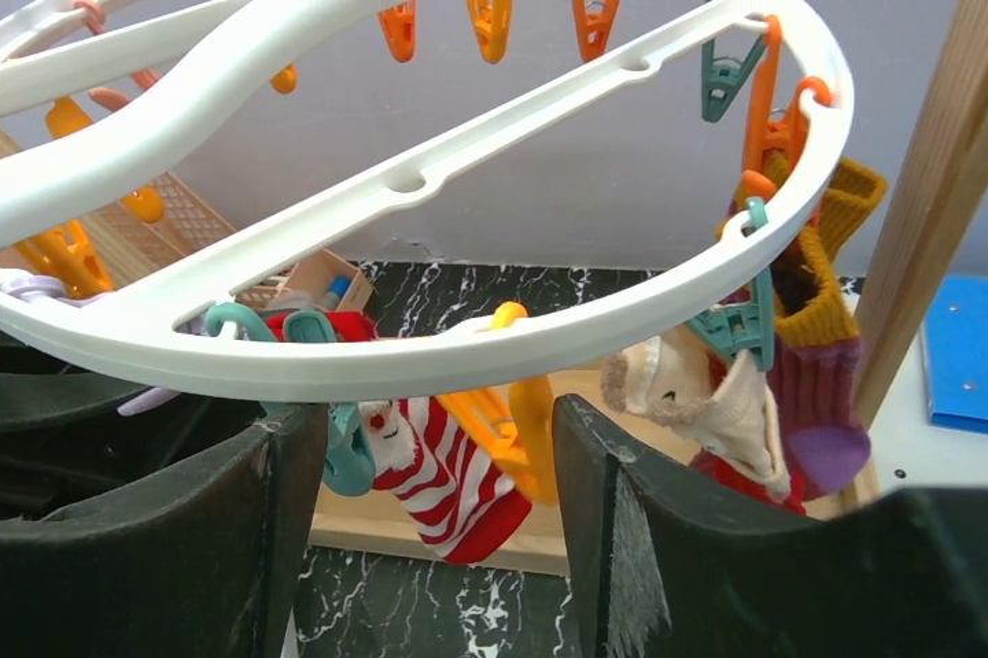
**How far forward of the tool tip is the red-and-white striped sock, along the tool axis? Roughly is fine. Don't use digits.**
two inches

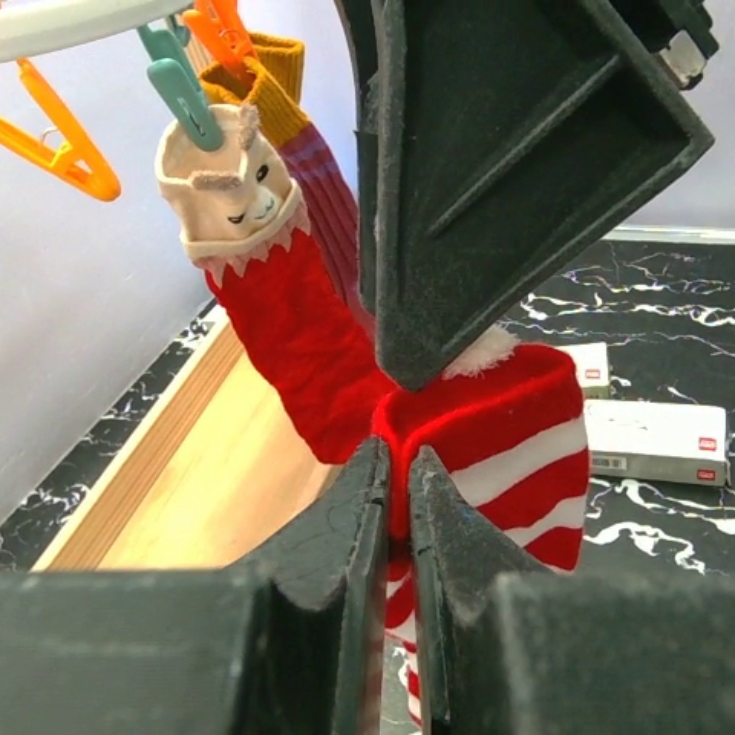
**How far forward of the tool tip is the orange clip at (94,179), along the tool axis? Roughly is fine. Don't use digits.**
six inches

